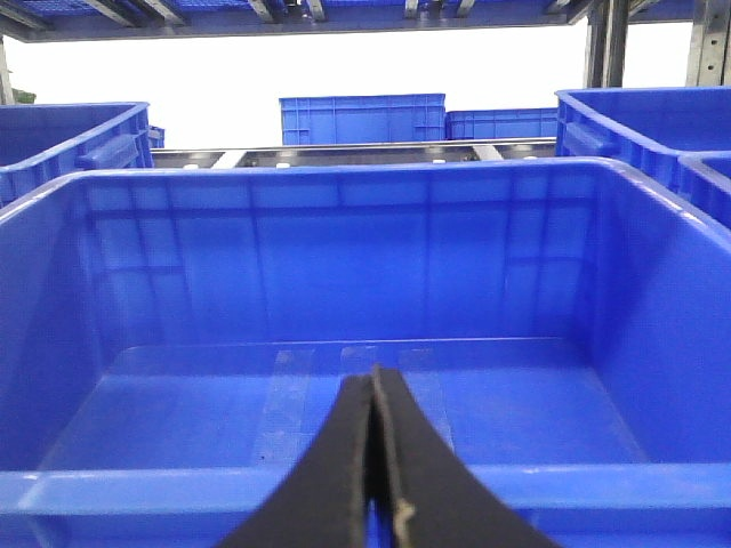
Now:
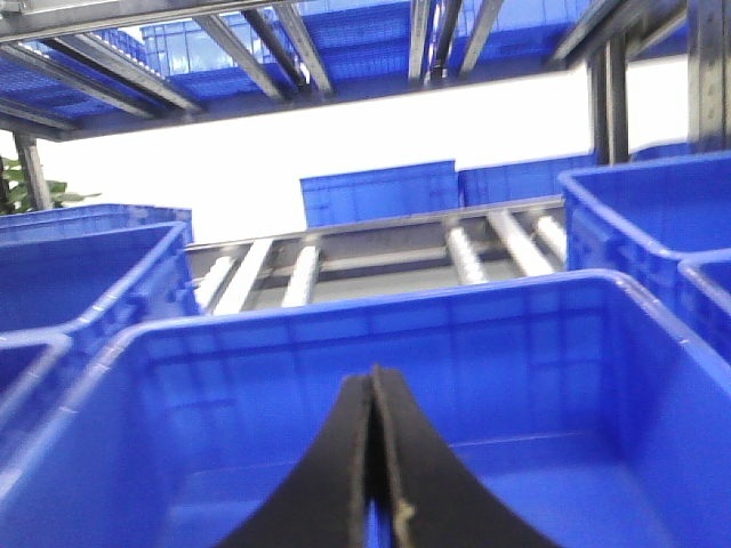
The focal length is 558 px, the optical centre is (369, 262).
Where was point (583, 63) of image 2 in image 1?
[585, 13]
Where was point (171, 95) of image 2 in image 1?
[153, 1]
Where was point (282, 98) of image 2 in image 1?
[270, 18]
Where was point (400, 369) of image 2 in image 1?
[367, 250]
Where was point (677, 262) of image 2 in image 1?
[677, 156]
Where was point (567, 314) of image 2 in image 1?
[553, 203]
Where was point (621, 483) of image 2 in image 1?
[588, 384]
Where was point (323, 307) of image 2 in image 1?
[291, 170]
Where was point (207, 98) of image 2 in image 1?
[190, 9]
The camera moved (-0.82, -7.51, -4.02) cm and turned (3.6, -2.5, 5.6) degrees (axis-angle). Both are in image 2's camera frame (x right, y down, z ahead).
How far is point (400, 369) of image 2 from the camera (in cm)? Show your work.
In image 1: (367, 250)
Lens distortion: small
Corrected for the turn = (367, 250) rotated by (-3.6, 2.5, -5.6) degrees = (392, 284)
Shift in y = 284 - 369 = -85 px
Pixels from centre = 284 - 262 = 22 px
Depth = (focal length * move down - pixels from centre * move ahead) / shift = (558 * (-7.51) - 22 * (-4.02)) / (-85) = (-4190.58 - (-88.44)) / (-85) = -4102.14 / (-85) = 48.3 cm
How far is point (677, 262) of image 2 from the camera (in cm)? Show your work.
In image 1: (677, 156)
Lens distortion: small
Corrected for the turn = (677, 156) rotated by (-3.6, 2.5, -5.6) degrees = (695, 159)
Shift in y = 159 - 262 = -103 px
Pixels from centre = 159 - 262 = -103 px
Depth = (focal length * move down - pixels from centre * move ahead) / shift = (558 * (-7.51) - (-103) * (-4.02)) / (-103) = (-4190.58 - 414.06) / (-103) = -4604.64 / (-103) = 44.7 cm
